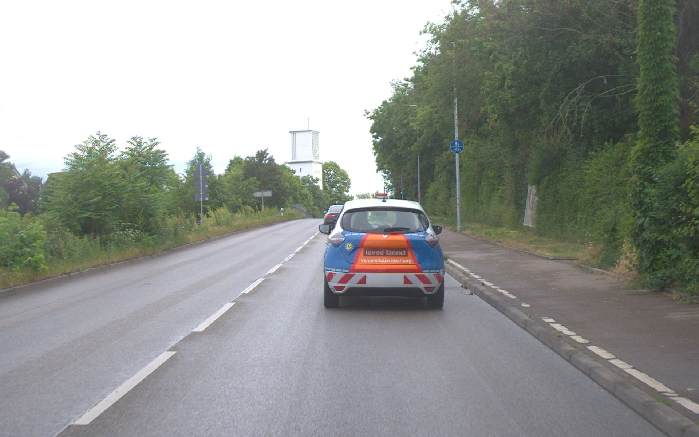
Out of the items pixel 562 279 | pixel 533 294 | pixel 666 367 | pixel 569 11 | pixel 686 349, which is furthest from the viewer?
pixel 569 11

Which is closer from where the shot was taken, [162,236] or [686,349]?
[686,349]

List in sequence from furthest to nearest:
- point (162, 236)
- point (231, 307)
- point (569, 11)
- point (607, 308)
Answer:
point (162, 236)
point (569, 11)
point (231, 307)
point (607, 308)

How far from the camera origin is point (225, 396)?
9768mm

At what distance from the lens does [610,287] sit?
19.8 metres

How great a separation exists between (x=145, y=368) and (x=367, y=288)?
226 inches

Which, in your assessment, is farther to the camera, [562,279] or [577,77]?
[577,77]

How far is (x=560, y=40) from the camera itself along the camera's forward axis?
117 feet

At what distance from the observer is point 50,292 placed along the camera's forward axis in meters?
21.3

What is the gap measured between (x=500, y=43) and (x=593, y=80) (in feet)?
26.8

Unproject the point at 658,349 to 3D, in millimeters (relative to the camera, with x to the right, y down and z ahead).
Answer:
(2994, 1289, 12006)

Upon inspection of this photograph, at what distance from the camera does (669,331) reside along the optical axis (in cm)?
1345

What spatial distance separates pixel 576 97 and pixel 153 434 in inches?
1112

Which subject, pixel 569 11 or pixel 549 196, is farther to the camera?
pixel 549 196

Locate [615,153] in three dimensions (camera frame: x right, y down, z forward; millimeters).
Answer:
(6816, -1540, 31745)

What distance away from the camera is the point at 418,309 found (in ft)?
54.5

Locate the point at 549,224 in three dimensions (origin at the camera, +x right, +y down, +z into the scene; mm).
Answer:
(6773, 337, 41656)

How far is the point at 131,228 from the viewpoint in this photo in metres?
34.4

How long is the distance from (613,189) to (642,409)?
2218 cm

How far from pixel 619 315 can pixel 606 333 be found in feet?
5.63

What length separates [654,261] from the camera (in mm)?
18636

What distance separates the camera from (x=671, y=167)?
1835 centimetres

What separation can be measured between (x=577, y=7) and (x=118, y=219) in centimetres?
1364
